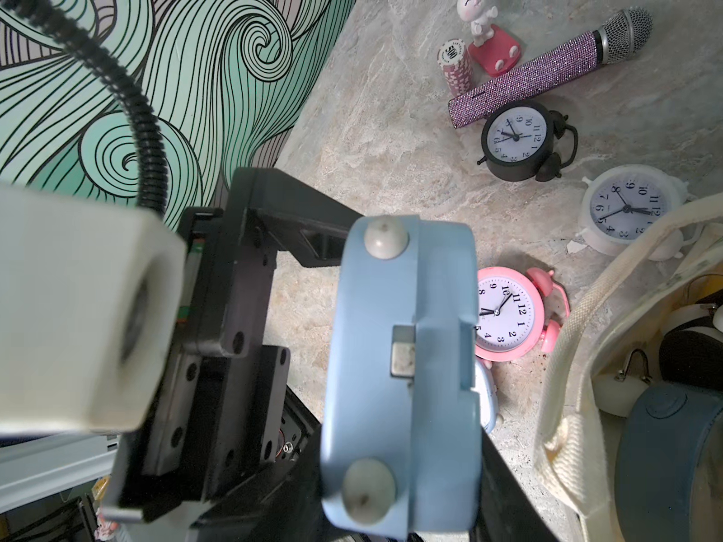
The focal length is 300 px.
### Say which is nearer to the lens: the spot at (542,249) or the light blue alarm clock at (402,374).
the light blue alarm clock at (402,374)

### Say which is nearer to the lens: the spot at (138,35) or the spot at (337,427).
the spot at (337,427)

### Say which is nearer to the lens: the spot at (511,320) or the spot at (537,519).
the spot at (537,519)

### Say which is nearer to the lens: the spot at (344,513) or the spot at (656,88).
the spot at (344,513)

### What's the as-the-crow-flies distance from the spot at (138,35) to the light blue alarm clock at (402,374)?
about 61.5 centimetres

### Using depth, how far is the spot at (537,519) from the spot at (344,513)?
about 4.1 centimetres

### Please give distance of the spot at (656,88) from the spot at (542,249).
about 21.8 centimetres

